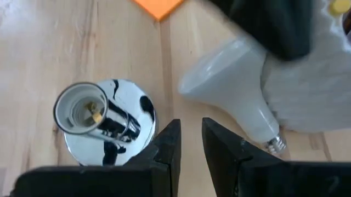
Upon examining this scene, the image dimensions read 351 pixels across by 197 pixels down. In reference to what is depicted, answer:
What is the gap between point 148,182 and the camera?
3.4 centimetres

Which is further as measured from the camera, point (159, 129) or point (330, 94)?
point (159, 129)

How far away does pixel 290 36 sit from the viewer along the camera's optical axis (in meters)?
0.071

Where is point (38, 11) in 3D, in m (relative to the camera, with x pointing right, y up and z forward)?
(-0.199, 0.126, 0.255)

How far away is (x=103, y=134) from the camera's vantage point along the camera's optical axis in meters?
0.149

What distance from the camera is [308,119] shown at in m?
0.145

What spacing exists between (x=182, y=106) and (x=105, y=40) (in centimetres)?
13.8

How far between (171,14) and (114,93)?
138 millimetres

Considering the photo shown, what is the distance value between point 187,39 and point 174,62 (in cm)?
3.8

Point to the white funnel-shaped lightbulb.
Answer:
(233, 87)

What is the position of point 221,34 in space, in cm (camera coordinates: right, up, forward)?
(6.1, 8.5, 23.7)

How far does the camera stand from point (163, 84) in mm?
218

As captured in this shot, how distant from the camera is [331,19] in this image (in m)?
0.096

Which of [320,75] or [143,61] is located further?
[143,61]

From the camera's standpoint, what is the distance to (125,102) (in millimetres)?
196

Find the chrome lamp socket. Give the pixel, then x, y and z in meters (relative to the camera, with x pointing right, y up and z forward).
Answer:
(88, 111), at (-0.073, -0.012, 0.148)

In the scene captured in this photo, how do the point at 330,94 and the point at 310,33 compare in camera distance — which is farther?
the point at 330,94

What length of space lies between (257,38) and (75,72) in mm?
219

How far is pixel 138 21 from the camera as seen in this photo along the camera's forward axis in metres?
0.246
